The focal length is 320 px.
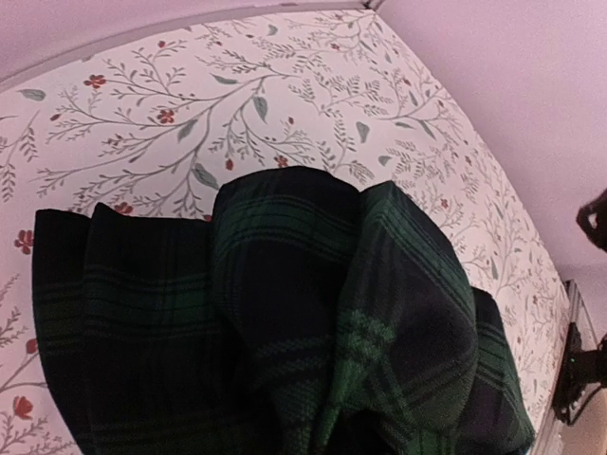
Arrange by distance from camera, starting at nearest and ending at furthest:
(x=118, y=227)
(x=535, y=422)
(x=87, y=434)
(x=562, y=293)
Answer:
(x=87, y=434) < (x=118, y=227) < (x=535, y=422) < (x=562, y=293)

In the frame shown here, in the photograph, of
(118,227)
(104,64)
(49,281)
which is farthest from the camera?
(104,64)

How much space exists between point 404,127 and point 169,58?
28.6cm

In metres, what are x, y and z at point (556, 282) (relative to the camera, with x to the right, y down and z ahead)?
(0.487, 0.112, 0.477)

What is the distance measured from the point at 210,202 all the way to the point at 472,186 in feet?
1.20

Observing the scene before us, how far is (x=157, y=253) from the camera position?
0.20 metres

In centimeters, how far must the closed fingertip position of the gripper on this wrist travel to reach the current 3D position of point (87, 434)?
15.0

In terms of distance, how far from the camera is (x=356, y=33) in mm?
428

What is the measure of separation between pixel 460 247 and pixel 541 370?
10.49 inches

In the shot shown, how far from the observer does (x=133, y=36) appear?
0.833 feet

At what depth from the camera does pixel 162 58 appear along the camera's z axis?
259mm

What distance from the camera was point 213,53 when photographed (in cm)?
28.8

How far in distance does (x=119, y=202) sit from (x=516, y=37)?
613 mm

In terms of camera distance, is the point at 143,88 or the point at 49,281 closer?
the point at 49,281

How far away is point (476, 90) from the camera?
1.657 ft

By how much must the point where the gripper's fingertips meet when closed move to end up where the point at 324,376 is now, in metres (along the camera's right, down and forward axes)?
(0.007, -0.004, 0.000)

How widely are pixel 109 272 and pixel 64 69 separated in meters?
0.19

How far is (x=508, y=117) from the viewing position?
1.595 ft

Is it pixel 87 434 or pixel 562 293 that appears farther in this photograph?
pixel 562 293

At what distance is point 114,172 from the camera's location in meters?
0.21

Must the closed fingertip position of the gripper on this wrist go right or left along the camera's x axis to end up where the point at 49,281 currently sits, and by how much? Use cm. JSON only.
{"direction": "left", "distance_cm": 15.9}

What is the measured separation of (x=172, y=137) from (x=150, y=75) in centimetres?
7.3

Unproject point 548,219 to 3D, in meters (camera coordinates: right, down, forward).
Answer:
(0.496, -0.008, 0.517)

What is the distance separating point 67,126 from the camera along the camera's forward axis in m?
0.20

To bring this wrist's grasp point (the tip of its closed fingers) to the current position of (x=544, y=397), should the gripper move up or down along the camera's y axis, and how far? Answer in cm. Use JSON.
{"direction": "down", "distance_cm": 22.0}

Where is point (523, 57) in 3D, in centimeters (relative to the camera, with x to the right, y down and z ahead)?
(38.1, -28.5, 41.3)

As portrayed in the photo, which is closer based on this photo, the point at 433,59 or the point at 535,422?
the point at 535,422
